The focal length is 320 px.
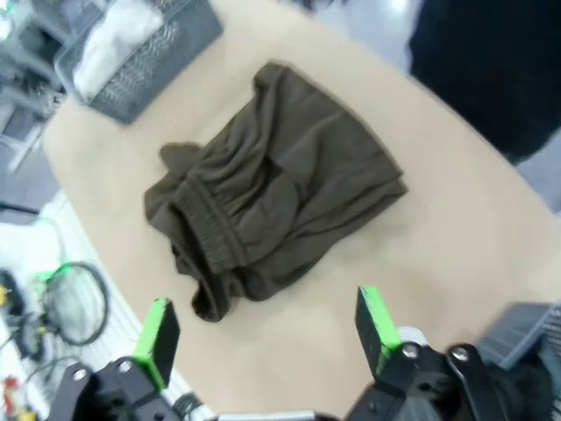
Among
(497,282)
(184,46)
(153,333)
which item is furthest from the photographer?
(184,46)

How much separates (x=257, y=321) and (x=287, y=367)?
80 millimetres

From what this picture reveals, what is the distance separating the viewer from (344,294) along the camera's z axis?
1.372 feet

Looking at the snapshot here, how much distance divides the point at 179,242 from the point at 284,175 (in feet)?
0.532

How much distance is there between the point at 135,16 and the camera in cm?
49.1

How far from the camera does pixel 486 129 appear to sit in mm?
514

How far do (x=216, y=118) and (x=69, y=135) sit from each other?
38.7 cm

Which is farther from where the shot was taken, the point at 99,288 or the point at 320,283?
the point at 99,288

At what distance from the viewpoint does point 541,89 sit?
0.331m

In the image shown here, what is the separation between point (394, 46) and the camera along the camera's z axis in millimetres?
1368

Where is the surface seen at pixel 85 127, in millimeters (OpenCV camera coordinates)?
(-426, -197, 592)

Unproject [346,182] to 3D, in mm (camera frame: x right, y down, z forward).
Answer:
(82, -42, 383)

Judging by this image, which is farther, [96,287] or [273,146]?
[96,287]

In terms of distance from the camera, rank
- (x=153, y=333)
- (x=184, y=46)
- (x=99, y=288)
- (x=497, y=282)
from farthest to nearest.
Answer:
(x=99, y=288)
(x=184, y=46)
(x=497, y=282)
(x=153, y=333)

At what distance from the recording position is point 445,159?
1.355 ft

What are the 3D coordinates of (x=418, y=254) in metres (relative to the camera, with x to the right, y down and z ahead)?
(0.187, 0.050, 0.403)

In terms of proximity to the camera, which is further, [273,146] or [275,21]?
[275,21]

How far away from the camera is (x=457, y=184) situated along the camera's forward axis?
403 millimetres

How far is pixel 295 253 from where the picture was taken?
40.9 centimetres

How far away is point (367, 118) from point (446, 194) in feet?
0.524

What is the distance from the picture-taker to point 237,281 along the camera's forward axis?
40.8 cm

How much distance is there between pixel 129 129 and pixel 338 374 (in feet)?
1.834

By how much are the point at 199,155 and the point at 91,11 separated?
2710mm
